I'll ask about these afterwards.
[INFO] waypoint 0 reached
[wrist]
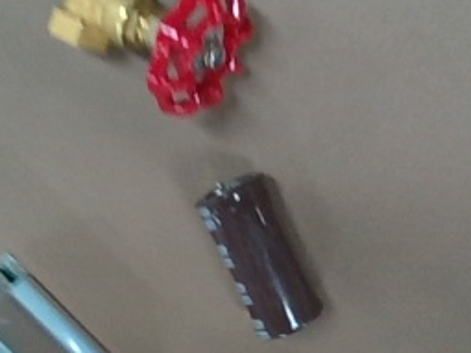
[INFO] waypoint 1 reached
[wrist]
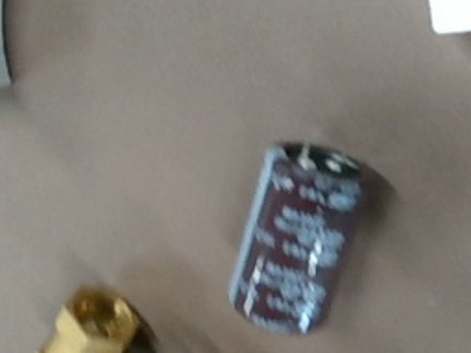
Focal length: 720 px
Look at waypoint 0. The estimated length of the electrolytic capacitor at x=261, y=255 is 66 millimeters.
